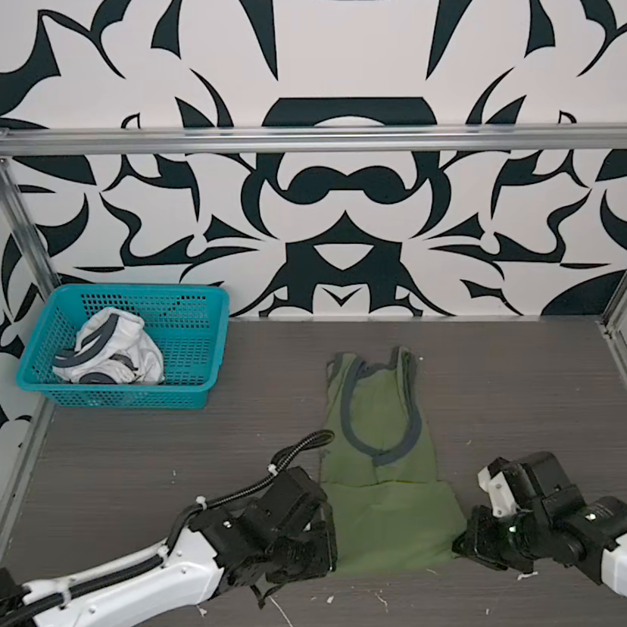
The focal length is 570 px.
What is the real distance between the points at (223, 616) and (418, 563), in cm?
29.8
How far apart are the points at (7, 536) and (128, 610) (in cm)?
57.4
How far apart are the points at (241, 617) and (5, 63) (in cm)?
91.3
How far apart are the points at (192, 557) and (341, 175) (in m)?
0.743
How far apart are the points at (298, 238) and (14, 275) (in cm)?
53.9
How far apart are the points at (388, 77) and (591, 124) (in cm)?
35.3
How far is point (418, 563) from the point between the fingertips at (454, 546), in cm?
5.9
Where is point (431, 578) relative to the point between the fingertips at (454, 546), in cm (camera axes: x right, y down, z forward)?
-2.3, 6.7, 5.7
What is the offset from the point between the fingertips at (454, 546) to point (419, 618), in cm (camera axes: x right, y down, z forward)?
-4.7, 11.2, 1.8
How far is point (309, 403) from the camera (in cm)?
109.3
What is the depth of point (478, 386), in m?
1.141
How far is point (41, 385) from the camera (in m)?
1.052
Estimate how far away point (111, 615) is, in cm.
47.4
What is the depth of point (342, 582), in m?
0.877
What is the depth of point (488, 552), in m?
0.729
